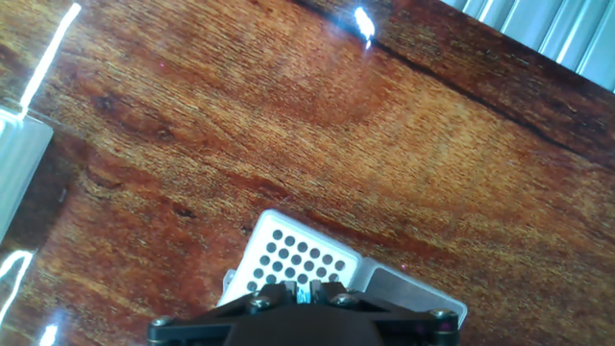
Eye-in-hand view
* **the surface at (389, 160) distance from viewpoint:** 15.2 inches
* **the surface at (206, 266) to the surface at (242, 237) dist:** 1.6 inches
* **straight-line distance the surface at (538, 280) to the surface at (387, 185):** 6.3 inches
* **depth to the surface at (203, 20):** 15.1 inches
